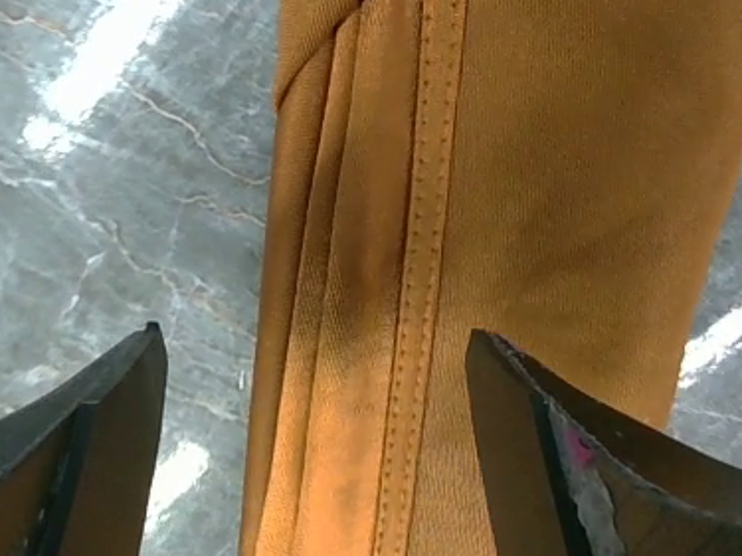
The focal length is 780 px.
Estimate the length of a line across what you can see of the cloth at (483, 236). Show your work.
Physical span ≈ 8.9 cm
Edge pixels: (269, 223), (712, 250)
Span in pixels = √((712 − 269)² + (250 − 223)²) = 444 px
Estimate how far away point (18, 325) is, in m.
0.186
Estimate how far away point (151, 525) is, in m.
0.205
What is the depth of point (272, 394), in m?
0.169
